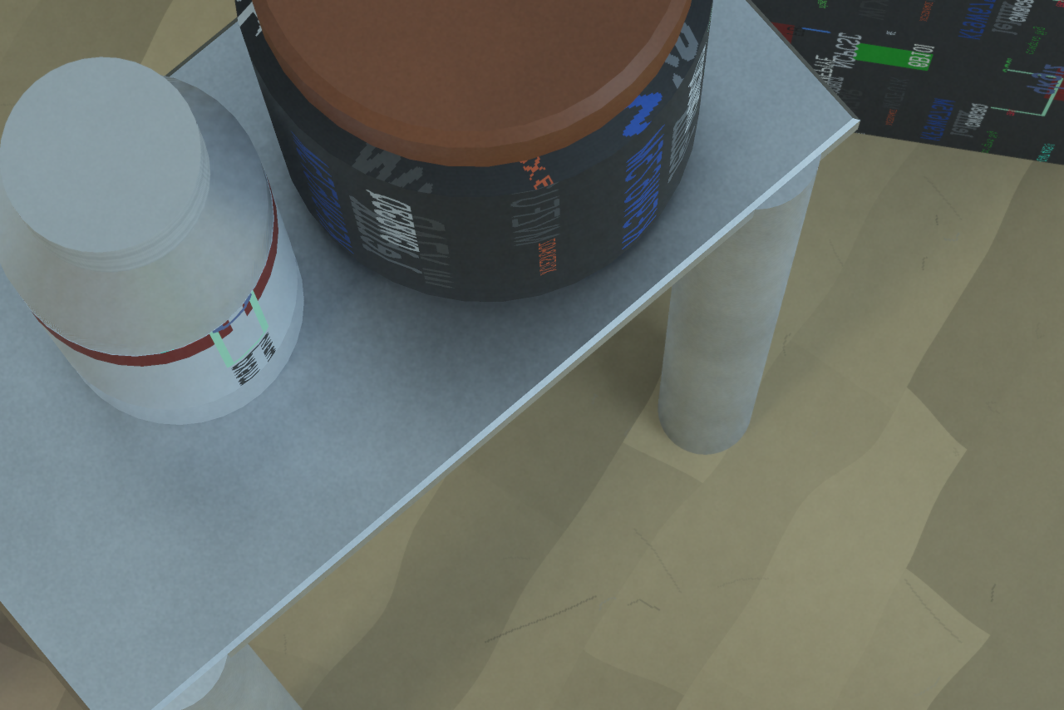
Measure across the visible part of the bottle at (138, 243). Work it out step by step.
True size: about 4.3 cm
Edges: (35, 318), (259, 158)
Size in pixels = sqrt((259 - 35)^2 + (318 - 158)^2) = 275 px
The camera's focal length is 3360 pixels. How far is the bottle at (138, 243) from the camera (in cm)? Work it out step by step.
Distance from the camera = focal length * true size / size in pixels = 3360 * 4.3 / 275 = 52.5 cm
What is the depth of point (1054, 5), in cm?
74.3
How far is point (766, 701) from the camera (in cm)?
83.9
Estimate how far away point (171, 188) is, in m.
0.498
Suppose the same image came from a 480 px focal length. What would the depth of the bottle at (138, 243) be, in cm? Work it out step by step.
Distance from the camera = focal length * true size / size in pixels = 480 * 4.3 / 275 = 7.5 cm
